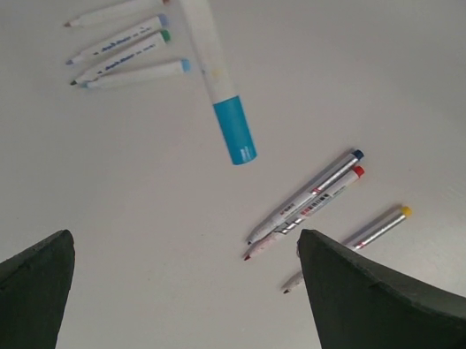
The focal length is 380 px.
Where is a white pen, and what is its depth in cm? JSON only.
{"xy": [325, 179], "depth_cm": 34.8}
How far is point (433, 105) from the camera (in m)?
0.339
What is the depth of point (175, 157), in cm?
37.5
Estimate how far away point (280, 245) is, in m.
0.357
